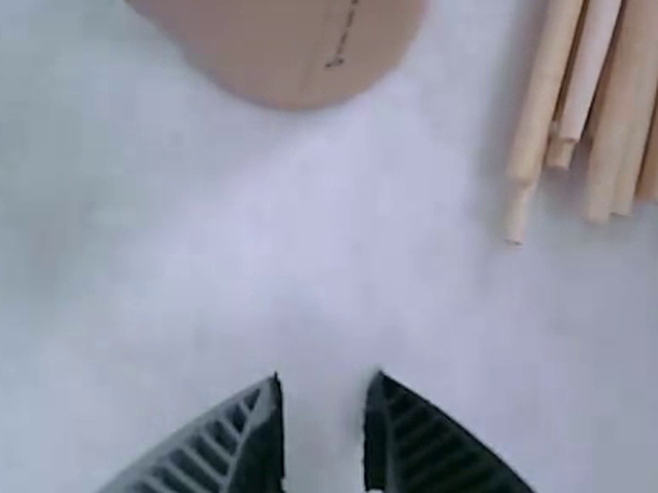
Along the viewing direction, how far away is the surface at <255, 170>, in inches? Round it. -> Around 6 in.
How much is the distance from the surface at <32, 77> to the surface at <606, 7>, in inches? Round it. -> Best guess: 5 in.
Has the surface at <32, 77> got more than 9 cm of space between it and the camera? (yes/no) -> yes
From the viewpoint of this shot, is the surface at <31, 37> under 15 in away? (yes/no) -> yes
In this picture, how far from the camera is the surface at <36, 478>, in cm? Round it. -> Close to 15 cm.
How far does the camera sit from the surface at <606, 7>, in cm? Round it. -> 14 cm.
